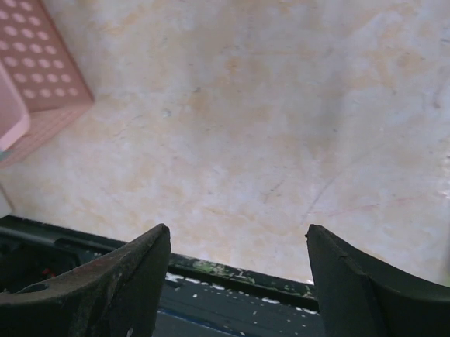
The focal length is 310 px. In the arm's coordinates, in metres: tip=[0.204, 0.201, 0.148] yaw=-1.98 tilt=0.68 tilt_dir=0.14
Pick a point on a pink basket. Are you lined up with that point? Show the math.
Pink basket: at (45, 94)
Where the gripper would land if lowered straight down: (302, 169)
Offset right in the picture ≈ -0.230 m
Offset up in the picture ≈ 0.062 m
Picture right, in the arm's axes = (cos(yaw), sin(yaw)) = (cos(-1.98), sin(-1.98)) = (-0.398, -0.917)
Picture up, in the arm's axes = (-sin(yaw), cos(yaw)) = (0.917, -0.398)
Move = offset right · picture right + offset up · picture up = -0.230 · (-0.398, -0.917) + 0.062 · (0.917, -0.398) = (0.148, 0.186) m
New position = tip + move = (0.204, 0.201) + (0.148, 0.186) = (0.352, 0.387) m
Length of the move = √(0.148² + 0.186²) = 0.238 m
Lined up (within 0.02 m)? 0.238 ≥ 0.02, so no
